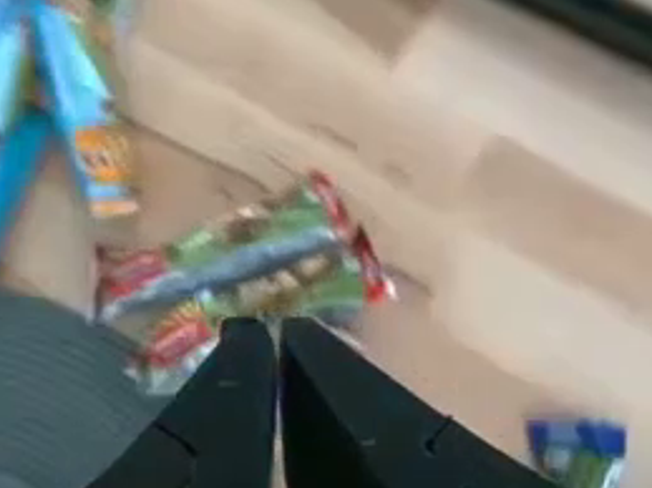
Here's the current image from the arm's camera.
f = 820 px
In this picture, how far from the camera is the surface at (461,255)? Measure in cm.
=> 37.1 centimetres
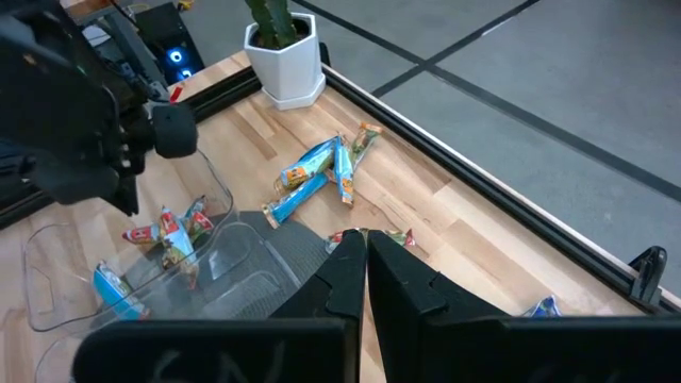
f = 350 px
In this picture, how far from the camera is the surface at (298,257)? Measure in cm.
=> 49.5 centimetres
